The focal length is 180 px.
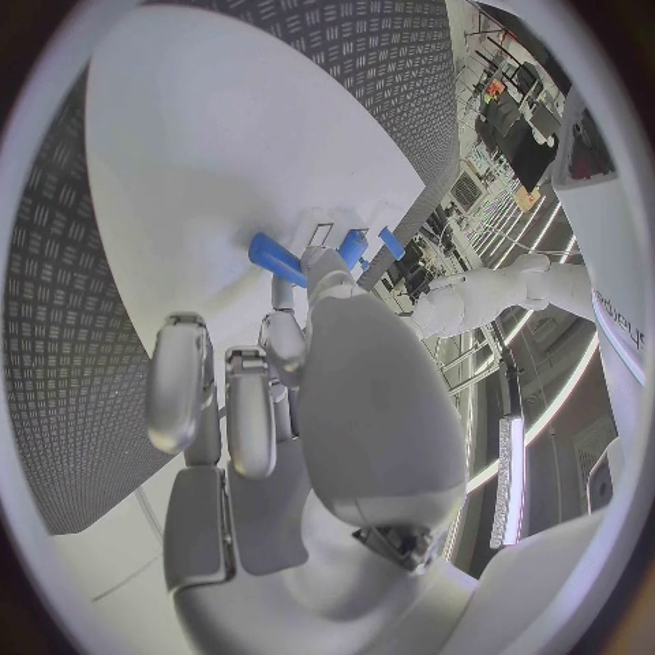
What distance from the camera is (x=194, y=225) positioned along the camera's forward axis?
6.3 cm

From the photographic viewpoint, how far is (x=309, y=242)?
11.7 cm

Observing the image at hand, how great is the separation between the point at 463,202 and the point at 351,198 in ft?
8.72

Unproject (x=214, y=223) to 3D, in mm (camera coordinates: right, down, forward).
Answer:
(-48, -37, 70)

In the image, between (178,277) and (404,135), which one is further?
(404,135)

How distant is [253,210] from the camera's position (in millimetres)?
81

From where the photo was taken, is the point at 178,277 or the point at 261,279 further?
the point at 261,279

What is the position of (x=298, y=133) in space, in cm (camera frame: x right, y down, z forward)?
(-1.0, -7.0, 6.5)

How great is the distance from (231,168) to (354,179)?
0.303 ft

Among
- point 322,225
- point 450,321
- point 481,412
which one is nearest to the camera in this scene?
point 322,225

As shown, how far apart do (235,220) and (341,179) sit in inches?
2.94

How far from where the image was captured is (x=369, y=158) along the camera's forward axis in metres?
0.11

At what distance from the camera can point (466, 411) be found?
2092mm

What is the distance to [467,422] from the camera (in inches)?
78.99

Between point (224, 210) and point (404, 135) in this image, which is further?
point (404, 135)

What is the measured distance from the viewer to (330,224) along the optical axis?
119mm

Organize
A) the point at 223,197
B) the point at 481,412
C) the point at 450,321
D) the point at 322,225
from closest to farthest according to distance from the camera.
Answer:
1. the point at 223,197
2. the point at 322,225
3. the point at 450,321
4. the point at 481,412

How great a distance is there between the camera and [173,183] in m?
0.04

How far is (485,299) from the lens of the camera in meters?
0.32

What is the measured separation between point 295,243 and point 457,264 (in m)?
0.81

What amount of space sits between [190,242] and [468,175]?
272.2 centimetres

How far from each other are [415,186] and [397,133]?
0.434 ft

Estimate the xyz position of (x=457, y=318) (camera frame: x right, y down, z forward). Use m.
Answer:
(0.305, -0.014, 0.345)
